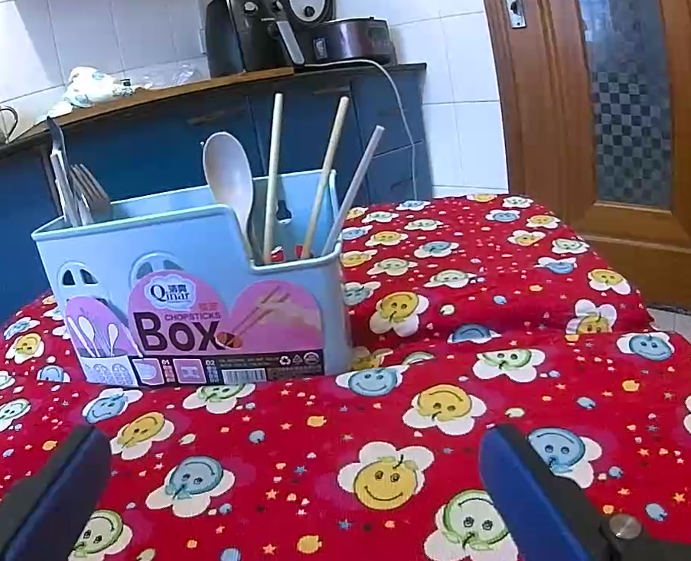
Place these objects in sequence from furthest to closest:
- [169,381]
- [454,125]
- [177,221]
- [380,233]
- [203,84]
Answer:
[454,125] > [203,84] > [380,233] > [169,381] > [177,221]

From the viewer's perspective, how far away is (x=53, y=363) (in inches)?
13.20

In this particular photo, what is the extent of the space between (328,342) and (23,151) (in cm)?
65.9

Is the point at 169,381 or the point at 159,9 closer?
the point at 169,381

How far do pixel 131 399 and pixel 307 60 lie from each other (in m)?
1.361

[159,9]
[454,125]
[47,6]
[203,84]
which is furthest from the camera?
[454,125]

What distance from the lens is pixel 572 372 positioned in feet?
0.730

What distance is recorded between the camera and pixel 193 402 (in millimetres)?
250

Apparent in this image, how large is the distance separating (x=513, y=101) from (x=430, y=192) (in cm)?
46.2

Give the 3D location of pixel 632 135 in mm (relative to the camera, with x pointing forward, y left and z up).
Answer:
(1158, -861, 428)

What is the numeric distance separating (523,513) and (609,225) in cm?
146.2

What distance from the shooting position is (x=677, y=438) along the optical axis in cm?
16.2

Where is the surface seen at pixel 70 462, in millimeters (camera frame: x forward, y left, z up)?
(80, 56, -38)

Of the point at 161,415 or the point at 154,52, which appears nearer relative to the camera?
the point at 161,415

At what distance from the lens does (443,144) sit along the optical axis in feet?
5.143

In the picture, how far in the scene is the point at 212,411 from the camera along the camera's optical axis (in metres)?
0.240

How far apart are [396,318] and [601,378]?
0.467ft

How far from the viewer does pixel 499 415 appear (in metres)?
0.205

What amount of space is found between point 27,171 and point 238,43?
2.452 feet

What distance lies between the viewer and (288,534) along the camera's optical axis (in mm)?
160

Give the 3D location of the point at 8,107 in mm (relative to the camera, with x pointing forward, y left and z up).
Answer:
(872, 806, 438)

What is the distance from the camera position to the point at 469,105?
4.769 ft

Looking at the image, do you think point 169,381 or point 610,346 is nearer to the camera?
point 610,346
